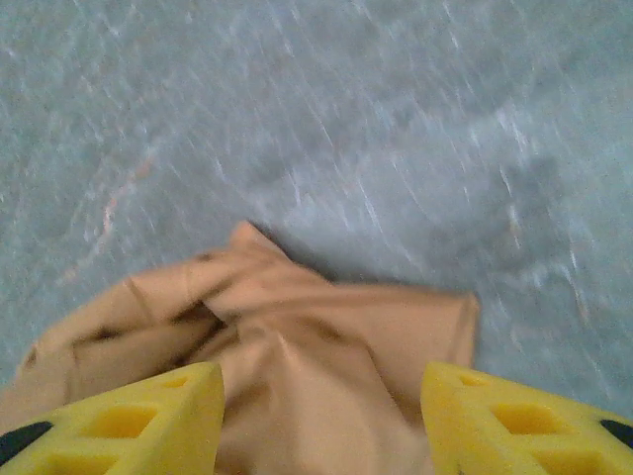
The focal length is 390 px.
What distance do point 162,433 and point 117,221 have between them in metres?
0.284

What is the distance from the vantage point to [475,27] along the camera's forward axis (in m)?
0.177

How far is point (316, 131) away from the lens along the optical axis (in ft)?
0.720

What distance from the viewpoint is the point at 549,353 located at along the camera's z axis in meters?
0.178

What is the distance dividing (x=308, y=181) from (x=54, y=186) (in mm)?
257

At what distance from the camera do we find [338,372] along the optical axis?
17.2 centimetres

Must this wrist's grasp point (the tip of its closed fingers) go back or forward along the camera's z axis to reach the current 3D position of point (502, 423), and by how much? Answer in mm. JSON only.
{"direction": "back", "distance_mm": 23}

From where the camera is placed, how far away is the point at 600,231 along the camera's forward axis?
164mm

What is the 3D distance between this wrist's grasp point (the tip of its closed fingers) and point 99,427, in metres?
0.047

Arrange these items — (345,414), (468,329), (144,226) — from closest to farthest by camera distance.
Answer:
1. (345,414)
2. (468,329)
3. (144,226)

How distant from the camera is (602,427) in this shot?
0.062 meters

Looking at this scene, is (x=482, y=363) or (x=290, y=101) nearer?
(x=482, y=363)

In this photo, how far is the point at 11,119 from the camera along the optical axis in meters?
0.360

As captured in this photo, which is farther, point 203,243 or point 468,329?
point 203,243

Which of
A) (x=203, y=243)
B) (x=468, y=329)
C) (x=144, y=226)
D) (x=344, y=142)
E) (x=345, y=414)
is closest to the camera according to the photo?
(x=345, y=414)

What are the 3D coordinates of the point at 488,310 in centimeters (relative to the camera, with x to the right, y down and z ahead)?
(8.2, 3.7, 18.8)

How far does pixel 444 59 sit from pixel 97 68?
263 mm

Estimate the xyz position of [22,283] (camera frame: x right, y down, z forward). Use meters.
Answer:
(-0.299, 0.049, 0.384)

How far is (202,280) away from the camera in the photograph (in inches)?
8.10

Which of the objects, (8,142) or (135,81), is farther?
(8,142)

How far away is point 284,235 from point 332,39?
4.48 inches

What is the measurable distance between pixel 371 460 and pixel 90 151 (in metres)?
0.305

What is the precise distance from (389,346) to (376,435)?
4.0 centimetres

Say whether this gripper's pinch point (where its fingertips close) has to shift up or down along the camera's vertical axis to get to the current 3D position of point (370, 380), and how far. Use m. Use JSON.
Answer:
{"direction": "down", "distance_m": 0.030}

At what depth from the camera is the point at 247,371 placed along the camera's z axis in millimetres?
180

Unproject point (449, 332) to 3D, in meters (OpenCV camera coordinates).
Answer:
(0.061, 0.046, 0.183)

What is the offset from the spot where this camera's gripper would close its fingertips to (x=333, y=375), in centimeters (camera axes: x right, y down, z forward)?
(0.5, 2.7, 7.7)
